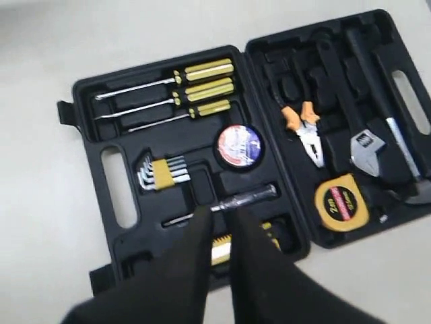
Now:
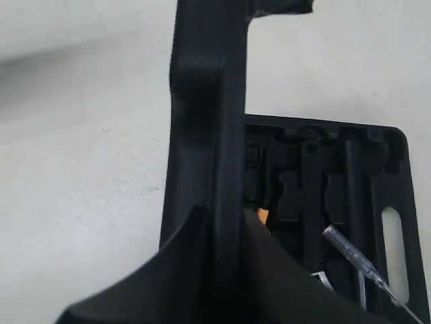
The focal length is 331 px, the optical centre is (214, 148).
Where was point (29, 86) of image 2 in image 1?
[17, 42]
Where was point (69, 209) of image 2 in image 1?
[51, 151]
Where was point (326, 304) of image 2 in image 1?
on the gripper
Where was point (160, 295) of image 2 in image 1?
on the gripper
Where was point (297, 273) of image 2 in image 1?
on the gripper
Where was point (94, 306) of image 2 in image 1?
on the gripper
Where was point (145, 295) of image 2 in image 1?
on the gripper
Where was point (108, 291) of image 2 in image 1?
on the gripper
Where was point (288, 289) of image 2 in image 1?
on the gripper
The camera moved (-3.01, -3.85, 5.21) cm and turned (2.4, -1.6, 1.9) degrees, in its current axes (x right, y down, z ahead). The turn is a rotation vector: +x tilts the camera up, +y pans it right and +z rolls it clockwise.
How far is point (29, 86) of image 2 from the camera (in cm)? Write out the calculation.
Match in image 1: (17, 42)
Lens distortion: small
With the camera's turn undone = (17, 42) rotated by (-2.4, 1.6, -1.9) degrees = (28, 65)
Parallax in y = 65 − 86 = -21 px
Pixels from centre = 65 − 148 = -83 px
Depth = (focal length × move down − pixels from centre × move ahead) / parallax = (331 × (-3.85) − (-83) × 5.21) / (-21) = (-1274.35 − (-432.43)) / (-21) = -841.92 / (-21) = 40.1 cm
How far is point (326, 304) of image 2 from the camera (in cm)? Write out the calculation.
Match in image 1: it moves with the camera, so can't triangulate
Depth by eye ≈ 6.2 cm
